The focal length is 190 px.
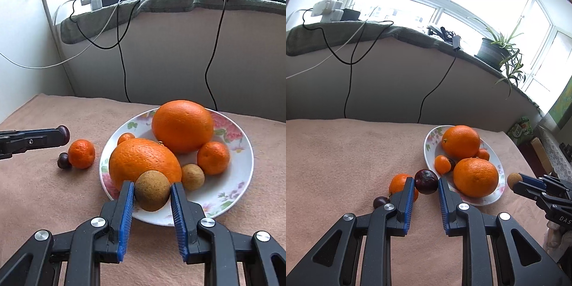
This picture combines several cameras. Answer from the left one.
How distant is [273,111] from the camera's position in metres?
0.363

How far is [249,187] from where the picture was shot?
18.7 centimetres

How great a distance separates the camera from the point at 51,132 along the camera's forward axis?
186 mm

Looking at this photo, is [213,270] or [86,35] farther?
[86,35]

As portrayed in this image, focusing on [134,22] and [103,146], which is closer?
[103,146]

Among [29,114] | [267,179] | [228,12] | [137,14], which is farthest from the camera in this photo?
[29,114]

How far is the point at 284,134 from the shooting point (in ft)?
0.743

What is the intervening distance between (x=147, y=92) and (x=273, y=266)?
48.8cm

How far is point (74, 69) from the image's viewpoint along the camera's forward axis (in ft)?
1.873

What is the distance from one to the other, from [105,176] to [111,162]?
3.8cm

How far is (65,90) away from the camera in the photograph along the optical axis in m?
0.625

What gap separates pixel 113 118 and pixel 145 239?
0.735 feet

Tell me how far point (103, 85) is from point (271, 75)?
0.470 meters

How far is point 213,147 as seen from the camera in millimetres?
191

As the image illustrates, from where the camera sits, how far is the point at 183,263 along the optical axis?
14.5cm

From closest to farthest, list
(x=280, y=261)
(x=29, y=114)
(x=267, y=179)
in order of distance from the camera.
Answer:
(x=280, y=261) → (x=267, y=179) → (x=29, y=114)

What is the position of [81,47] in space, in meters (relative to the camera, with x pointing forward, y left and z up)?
(0.492, 0.190, 0.290)

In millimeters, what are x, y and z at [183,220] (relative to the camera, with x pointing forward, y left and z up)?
(82, -19, -37)

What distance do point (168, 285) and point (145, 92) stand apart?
0.456 metres

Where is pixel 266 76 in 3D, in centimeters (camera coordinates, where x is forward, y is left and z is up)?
(32.1, -26.7, 14.5)

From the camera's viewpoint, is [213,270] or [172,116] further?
[172,116]

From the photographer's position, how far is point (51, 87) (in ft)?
1.860
